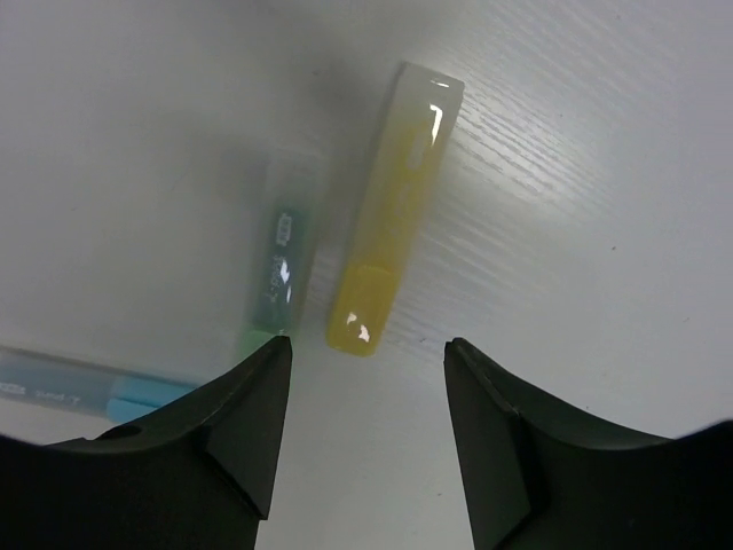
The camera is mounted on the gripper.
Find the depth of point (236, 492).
Approximately 8.8 centimetres.
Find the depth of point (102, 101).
Approximately 16.5 centimetres.
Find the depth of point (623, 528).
Approximately 5.1 centimetres.
